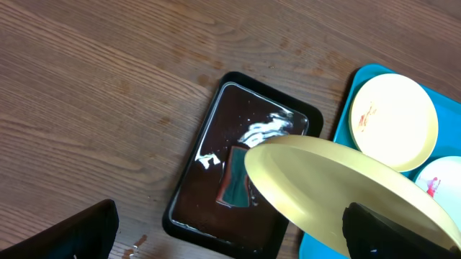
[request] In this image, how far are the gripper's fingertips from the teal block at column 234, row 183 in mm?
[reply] 306
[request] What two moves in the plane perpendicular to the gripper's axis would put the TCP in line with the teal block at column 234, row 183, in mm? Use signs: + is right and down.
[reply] (5, 182)
